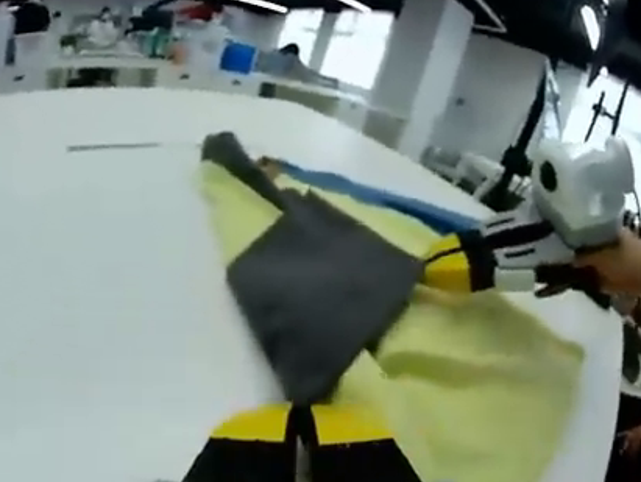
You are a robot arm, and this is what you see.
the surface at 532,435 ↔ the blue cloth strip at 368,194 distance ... 33 centimetres
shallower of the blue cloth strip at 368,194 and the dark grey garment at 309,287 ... the dark grey garment
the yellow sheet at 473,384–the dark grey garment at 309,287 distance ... 13 centimetres
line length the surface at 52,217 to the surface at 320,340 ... 23 centimetres
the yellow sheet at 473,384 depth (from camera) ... 18 centimetres
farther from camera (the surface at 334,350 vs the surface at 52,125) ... the surface at 52,125
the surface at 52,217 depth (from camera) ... 20 centimetres
